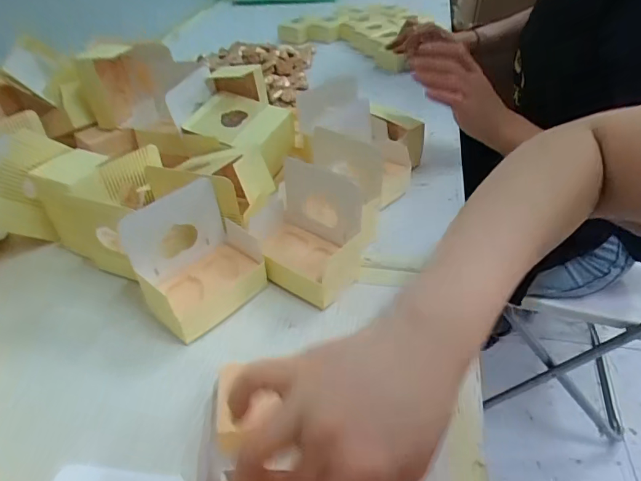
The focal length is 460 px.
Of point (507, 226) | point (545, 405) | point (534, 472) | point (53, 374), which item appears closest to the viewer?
point (507, 226)

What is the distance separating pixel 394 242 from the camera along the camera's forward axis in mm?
504

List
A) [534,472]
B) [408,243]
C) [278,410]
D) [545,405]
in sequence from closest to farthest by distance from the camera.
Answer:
[278,410]
[408,243]
[534,472]
[545,405]

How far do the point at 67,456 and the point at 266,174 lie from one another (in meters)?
0.33

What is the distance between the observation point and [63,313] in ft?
1.46

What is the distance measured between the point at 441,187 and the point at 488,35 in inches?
21.68

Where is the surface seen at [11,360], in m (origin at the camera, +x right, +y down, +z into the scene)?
(-0.274, 0.106, 0.407)

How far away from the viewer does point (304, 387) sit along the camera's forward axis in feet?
0.78

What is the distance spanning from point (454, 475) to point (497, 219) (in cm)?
17.2

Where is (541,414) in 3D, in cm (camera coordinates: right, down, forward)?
(53.1, 41.8, 110.5)

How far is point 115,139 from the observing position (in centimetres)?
62.3

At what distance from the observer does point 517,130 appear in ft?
1.90

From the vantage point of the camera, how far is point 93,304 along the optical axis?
0.45m

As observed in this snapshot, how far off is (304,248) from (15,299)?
292 mm

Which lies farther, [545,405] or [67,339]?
[545,405]

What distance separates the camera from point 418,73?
545 millimetres

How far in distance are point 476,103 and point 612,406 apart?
95.8cm

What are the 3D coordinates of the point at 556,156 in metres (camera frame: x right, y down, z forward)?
(0.162, -0.058, 0.315)

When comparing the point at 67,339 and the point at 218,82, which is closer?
the point at 67,339

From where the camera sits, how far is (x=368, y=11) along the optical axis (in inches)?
44.06

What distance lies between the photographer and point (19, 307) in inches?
17.65

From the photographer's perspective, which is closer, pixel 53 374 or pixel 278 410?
pixel 278 410

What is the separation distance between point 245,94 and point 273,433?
481mm
